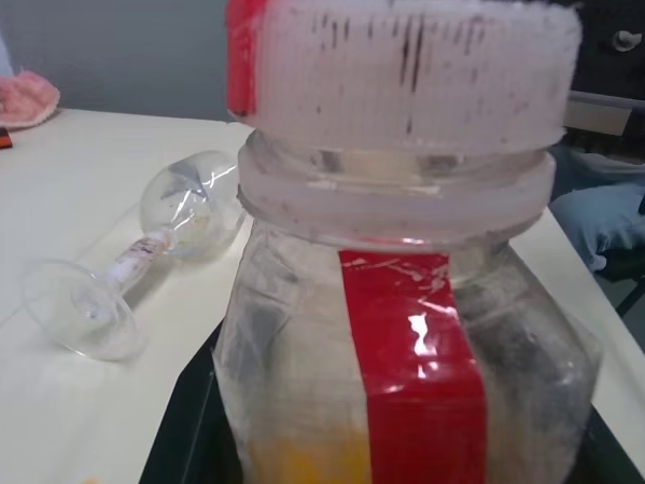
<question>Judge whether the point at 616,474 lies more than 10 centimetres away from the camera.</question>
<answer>No</answer>
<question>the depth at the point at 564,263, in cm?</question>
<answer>The depth is 36.8 centimetres.</answer>
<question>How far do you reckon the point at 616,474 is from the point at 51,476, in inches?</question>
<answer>That's roughly 8.9 inches.</answer>
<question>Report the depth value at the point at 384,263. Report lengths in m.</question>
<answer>It's roughly 0.062 metres from the lens.</answer>
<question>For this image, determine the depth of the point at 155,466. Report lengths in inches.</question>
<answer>It's about 2.2 inches away.</answer>
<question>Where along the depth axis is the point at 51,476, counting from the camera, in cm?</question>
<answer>The point at 51,476 sits about 19.3 centimetres away.</answer>
